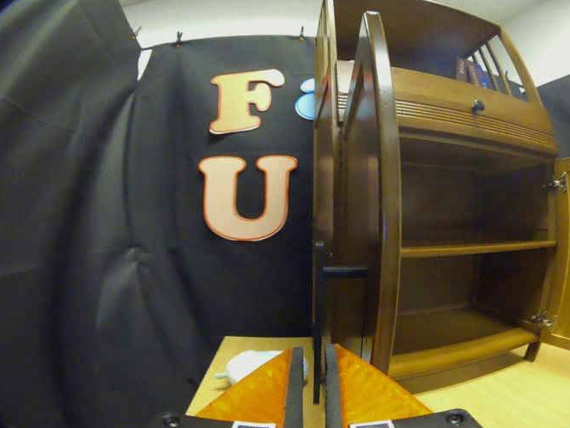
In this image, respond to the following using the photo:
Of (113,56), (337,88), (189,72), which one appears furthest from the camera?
(189,72)

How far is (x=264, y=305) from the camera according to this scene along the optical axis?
3.000ft

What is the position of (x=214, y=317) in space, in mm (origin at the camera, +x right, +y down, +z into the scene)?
(-268, 427, 923)

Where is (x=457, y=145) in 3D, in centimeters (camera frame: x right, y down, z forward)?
(31.3, -14.8, 42.0)

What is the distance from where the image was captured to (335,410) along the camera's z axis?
2.75 inches

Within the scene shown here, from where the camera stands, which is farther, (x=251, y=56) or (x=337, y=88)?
(x=251, y=56)

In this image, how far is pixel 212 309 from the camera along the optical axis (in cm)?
92.2

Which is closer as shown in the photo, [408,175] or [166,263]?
[408,175]

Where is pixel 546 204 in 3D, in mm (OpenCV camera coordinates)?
(643, -37, 449)

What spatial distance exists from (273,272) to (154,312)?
0.442 metres

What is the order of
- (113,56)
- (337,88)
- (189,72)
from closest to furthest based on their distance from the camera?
(337,88) → (113,56) → (189,72)

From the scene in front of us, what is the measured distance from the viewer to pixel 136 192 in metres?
0.830

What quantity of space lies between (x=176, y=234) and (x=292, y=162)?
49.3 centimetres

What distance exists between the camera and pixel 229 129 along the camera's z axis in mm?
901

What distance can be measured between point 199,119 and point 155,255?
0.564 m

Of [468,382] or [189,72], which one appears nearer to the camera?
[468,382]

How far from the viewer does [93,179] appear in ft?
2.150

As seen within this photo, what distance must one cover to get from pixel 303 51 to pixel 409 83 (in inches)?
29.46

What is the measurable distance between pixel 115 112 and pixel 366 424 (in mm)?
1032

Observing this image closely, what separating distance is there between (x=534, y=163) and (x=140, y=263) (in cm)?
116.5

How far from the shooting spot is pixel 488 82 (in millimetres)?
625

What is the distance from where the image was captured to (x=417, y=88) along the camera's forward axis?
414mm

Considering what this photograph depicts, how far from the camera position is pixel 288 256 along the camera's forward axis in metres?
0.907
